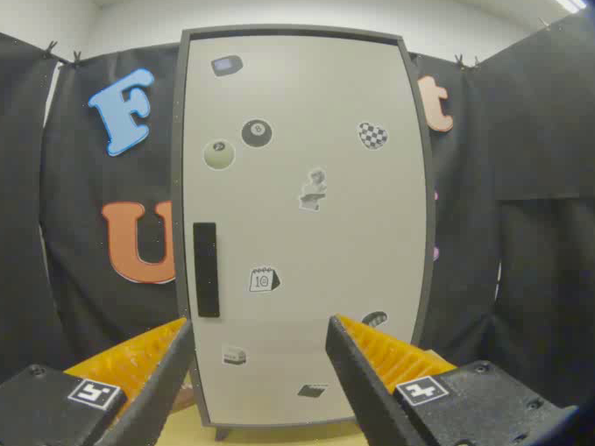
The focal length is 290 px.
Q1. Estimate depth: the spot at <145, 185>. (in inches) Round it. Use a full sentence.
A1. The distance from the camera to the spot at <145, 185> is 34 inches.

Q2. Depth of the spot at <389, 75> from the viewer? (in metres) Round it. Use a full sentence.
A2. From the viewpoint of this photo, the spot at <389, 75> is 0.39 metres away.

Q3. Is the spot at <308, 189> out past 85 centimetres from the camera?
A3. no

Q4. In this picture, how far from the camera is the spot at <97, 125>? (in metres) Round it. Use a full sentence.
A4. The camera is separated from the spot at <97, 125> by 0.85 metres.

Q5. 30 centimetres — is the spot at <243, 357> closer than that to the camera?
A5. no

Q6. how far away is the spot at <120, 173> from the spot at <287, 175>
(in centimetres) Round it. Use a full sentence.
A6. The spot at <287, 175> and the spot at <120, 173> sit about 79 centimetres from each other.

